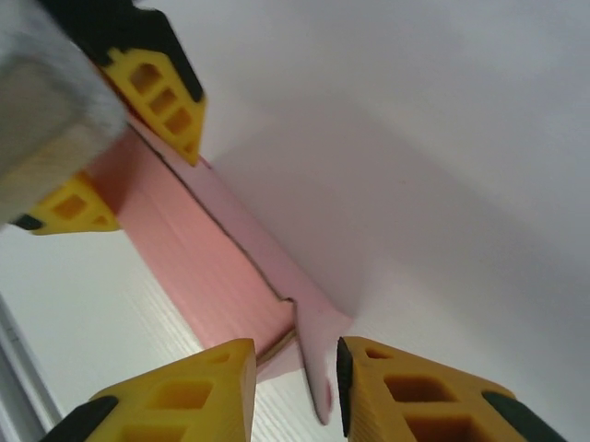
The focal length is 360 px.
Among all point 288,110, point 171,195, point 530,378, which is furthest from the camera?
point 288,110

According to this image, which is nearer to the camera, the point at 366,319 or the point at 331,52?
the point at 366,319

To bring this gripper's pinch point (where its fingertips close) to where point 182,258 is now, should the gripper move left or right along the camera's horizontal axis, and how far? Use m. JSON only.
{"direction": "left", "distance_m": 0.043}

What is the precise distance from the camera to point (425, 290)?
208mm

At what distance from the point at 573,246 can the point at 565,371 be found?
66mm

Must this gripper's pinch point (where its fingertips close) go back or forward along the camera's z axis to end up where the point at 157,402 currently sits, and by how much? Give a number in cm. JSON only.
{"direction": "back", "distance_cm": 2.8}

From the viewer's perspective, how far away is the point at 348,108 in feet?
0.806

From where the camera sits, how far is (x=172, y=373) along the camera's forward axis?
73 mm

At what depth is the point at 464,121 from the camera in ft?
0.736

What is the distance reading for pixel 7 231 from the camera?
0.980ft

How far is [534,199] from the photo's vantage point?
20.4 centimetres

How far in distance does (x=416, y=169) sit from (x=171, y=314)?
187mm

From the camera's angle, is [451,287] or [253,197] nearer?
[451,287]

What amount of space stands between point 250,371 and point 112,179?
0.099 meters

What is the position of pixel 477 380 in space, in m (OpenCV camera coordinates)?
(0.035, 0.031, 0.069)

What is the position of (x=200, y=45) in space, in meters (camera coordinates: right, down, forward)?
(-0.078, -0.142, 0.290)

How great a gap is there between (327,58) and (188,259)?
0.192m

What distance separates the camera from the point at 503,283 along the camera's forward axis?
0.199 meters

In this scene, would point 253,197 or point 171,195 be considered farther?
point 253,197

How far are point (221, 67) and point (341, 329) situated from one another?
213 millimetres

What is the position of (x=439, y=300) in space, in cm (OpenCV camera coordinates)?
(8.2, 4.6, 20.5)

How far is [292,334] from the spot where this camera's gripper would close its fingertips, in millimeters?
23

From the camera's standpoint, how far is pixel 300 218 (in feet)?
0.777

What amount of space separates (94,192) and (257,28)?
20.5 centimetres

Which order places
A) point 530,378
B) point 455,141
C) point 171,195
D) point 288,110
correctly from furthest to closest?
point 288,110, point 455,141, point 530,378, point 171,195

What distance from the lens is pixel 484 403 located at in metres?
0.061

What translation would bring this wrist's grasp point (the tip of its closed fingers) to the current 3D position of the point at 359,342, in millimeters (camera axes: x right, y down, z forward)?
(14, -7, -8)
